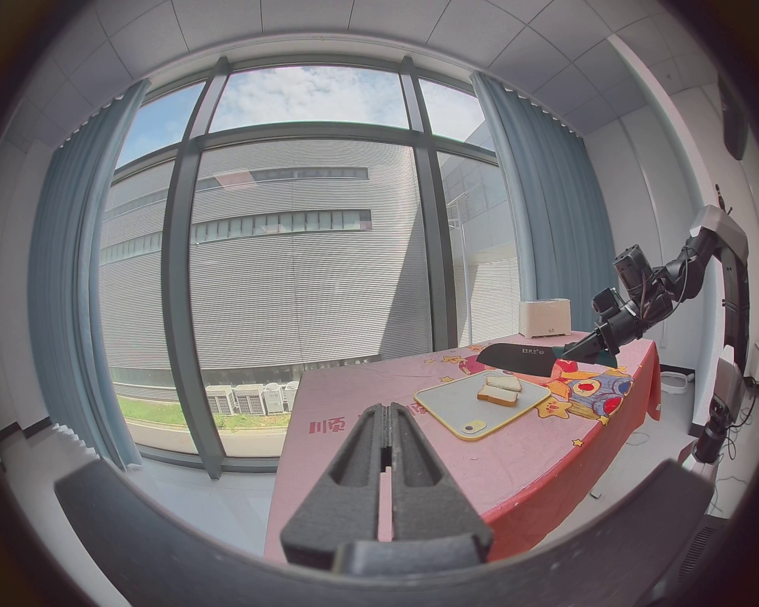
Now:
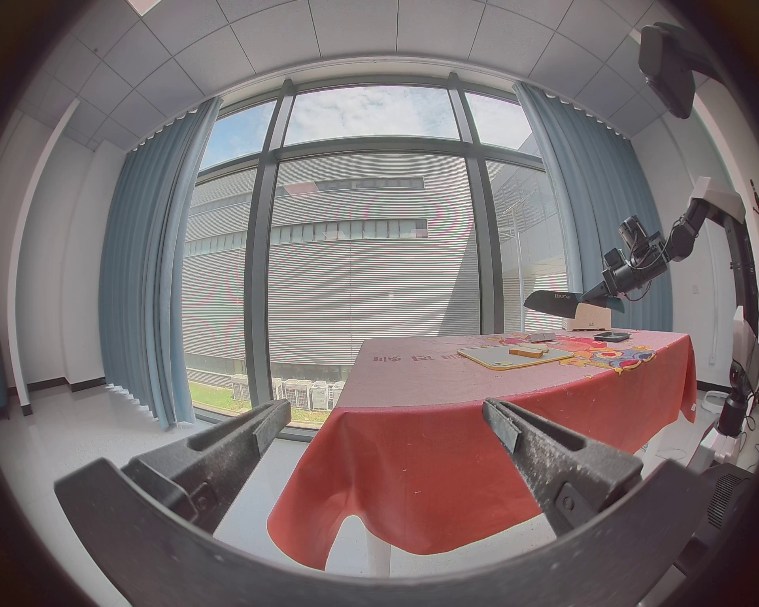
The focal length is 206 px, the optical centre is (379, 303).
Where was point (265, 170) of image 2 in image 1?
[184, 160]
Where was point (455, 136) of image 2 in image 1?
[404, 125]
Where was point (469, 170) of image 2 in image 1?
[418, 160]
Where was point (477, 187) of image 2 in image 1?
[426, 178]
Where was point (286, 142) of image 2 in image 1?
[212, 128]
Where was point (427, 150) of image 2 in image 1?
[372, 138]
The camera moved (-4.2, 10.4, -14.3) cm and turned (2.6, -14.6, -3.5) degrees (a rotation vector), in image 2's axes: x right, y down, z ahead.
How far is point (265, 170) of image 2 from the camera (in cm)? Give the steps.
Same point in image 1: (184, 160)
Lens distortion: too large to triangulate
Depth ~ 113.1 cm
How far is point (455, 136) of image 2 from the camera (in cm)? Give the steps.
Same point in image 1: (404, 125)
Lens distortion: too large to triangulate
Depth ~ 125.0 cm
